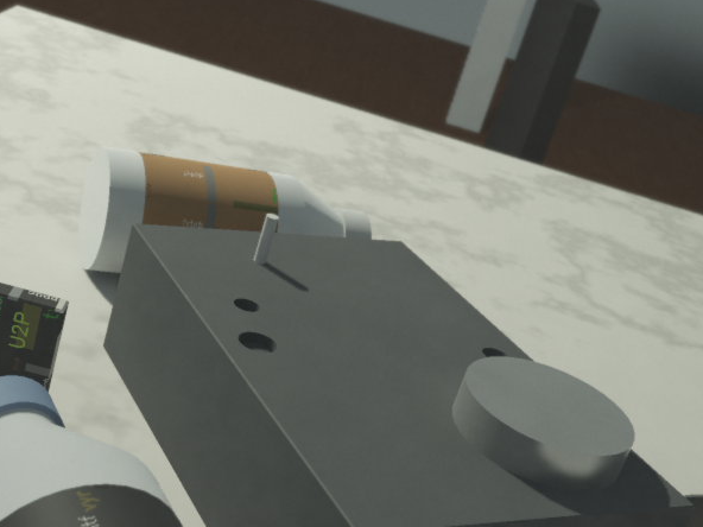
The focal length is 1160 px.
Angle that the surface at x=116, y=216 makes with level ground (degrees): 72 deg
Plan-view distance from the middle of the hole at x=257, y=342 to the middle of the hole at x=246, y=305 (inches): 1.0 inches
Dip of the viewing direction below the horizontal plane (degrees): 22 deg
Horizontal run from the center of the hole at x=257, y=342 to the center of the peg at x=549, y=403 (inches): 3.6 inches
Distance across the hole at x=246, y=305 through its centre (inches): 0.4 inches
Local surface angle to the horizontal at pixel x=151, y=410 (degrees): 90 deg
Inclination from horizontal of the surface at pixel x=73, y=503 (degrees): 12 deg
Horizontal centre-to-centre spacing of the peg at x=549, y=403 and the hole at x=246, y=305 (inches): 4.0 inches
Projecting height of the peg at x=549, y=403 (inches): 0.5 inches
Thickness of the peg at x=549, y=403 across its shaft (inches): 2.1 inches
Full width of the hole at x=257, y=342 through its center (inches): 0.5 inches
